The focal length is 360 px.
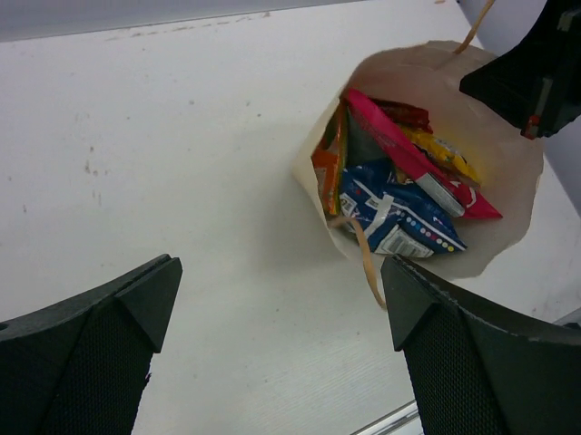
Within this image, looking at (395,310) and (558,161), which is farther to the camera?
(558,161)

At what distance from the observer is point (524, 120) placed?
27.1 centimetres

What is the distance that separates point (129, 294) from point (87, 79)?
558 mm

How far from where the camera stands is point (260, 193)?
546 mm

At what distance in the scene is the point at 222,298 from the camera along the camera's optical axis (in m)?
0.49

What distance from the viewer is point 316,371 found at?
19.20 inches

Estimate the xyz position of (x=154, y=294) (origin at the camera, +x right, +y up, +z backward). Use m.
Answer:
(-0.052, -0.027, -0.129)

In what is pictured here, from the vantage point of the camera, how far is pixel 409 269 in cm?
13.0

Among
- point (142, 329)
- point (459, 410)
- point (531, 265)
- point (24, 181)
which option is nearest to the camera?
point (459, 410)

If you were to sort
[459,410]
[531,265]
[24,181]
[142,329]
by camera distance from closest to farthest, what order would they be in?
1. [459,410]
2. [142,329]
3. [24,181]
4. [531,265]

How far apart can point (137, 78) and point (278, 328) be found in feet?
1.45

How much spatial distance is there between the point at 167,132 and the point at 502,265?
0.60 metres

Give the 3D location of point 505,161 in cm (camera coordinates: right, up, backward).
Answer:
(22.0, 6.2, -37.0)

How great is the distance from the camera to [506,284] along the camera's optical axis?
599mm

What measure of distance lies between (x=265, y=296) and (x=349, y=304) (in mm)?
125

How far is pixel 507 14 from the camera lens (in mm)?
738

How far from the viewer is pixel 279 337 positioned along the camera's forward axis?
489 millimetres

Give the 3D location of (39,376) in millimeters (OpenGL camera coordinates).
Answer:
(-52, -32, -71)

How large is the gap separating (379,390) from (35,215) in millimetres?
528

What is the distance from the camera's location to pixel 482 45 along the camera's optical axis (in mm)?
800

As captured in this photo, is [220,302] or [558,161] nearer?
[220,302]

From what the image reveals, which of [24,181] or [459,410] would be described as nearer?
[459,410]
